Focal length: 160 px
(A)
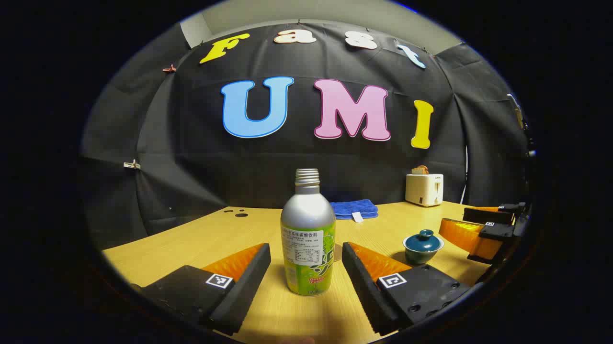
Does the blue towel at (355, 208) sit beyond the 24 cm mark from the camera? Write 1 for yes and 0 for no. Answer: 1
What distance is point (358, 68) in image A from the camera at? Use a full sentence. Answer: Relative to the camera, point (358, 68) in image A sits at a depth of 51.6 cm.
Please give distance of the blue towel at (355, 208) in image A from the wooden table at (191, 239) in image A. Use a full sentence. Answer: The blue towel at (355, 208) in image A and the wooden table at (191, 239) in image A sit about 57.5 cm from each other.
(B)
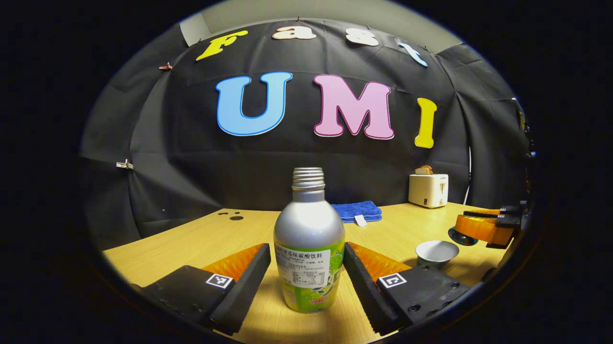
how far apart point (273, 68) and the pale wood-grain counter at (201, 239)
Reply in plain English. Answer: Straight-line distance, point (273, 68) to the pale wood-grain counter at (201, 239): 74.0 cm.
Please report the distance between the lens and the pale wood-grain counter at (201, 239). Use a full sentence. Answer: The camera sees the pale wood-grain counter at (201, 239) at a depth of 32.1 cm.
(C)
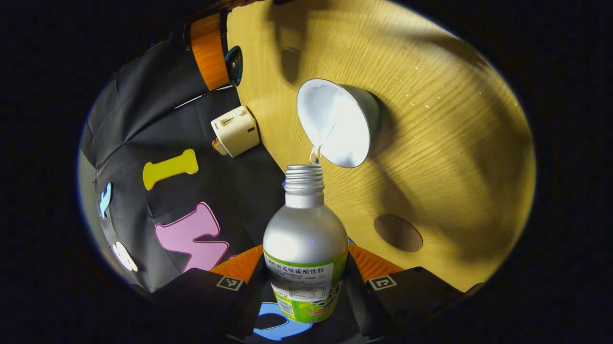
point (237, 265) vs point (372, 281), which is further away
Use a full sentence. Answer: Comparing point (237, 265) with point (372, 281), the object at greater depth is point (237, 265).
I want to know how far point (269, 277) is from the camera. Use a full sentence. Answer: Along the camera's viewing axis, point (269, 277) is 9.4 cm out.
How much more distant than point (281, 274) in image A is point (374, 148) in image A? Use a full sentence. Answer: Taking point (281, 274) in image A as the reference, point (374, 148) in image A is farther away by 38.4 cm.
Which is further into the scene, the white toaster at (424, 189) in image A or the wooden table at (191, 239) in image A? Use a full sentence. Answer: Comparing the wooden table at (191, 239) in image A and the white toaster at (424, 189) in image A, the more distant object is the white toaster.
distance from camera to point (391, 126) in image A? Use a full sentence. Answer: Measured from the camera, point (391, 126) in image A is 58.5 cm away.
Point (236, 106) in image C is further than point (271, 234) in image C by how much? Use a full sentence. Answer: Point (236, 106) in image C is farther from the camera than point (271, 234) in image C by 45.2 cm.
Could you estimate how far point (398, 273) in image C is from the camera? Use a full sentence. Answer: The camera depth at point (398, 273) in image C is 6.4 cm.
